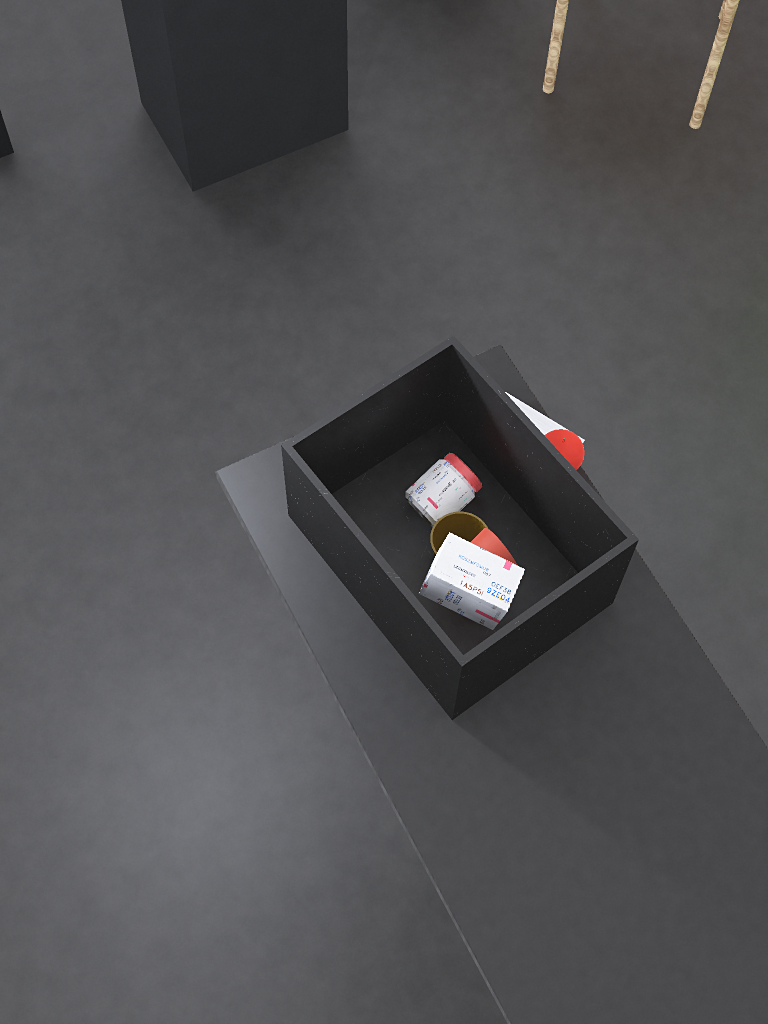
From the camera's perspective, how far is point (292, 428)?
10.478 feet

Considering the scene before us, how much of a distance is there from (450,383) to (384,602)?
36.5 cm

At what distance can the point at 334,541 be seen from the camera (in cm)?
201.2

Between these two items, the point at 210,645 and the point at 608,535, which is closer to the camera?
the point at 608,535

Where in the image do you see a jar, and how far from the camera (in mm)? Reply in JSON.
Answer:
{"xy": [443, 489], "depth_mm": 2085}

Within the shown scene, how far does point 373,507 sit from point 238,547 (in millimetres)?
951

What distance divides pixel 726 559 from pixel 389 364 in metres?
0.868

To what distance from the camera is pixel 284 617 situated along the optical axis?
117.85 inches

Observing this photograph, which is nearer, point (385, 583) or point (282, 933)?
point (385, 583)

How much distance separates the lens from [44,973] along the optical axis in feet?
8.766

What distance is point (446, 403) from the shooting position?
7.163 feet

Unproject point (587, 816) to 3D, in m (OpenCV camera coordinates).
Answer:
(0.279, 0.417, 1.964)

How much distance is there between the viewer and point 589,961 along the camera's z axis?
187.9 centimetres

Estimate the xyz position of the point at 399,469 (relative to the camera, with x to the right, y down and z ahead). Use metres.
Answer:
(0.024, -0.065, 2.192)

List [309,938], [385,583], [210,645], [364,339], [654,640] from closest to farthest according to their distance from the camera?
[385,583]
[654,640]
[309,938]
[210,645]
[364,339]

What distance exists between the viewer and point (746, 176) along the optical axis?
3525 millimetres

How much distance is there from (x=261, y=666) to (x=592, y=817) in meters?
1.124

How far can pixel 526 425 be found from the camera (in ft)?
6.496
